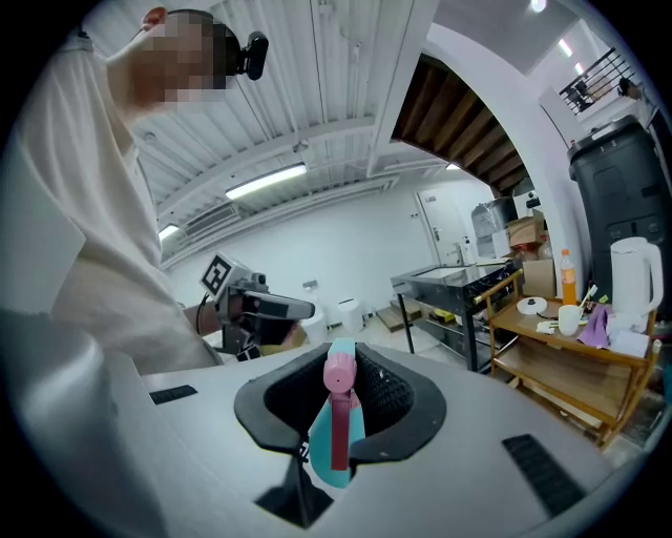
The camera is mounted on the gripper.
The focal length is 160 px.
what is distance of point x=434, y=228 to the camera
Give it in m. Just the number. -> 3.21
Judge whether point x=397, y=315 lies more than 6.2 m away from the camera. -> No.
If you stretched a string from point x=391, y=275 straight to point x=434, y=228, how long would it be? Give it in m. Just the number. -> 1.47
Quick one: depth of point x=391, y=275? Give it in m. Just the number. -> 3.18
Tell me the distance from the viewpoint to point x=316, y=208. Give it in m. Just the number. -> 3.17
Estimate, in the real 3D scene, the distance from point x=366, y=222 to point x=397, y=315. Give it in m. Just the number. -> 1.92
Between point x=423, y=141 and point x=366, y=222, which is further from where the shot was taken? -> point x=366, y=222
